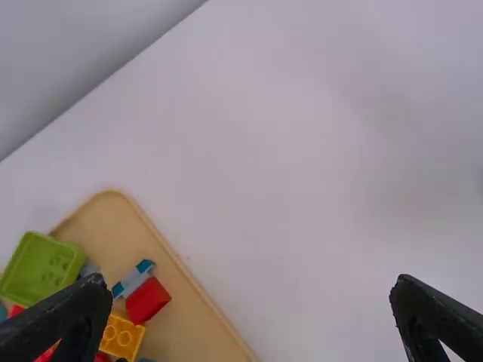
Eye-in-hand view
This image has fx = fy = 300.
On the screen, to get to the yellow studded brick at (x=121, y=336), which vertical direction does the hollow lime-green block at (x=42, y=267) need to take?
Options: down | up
down
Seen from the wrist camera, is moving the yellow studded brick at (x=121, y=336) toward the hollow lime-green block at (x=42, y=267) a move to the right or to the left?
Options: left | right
left
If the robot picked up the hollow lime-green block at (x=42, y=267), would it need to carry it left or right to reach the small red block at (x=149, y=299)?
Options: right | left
right
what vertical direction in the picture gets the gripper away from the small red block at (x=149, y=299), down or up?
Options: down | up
up
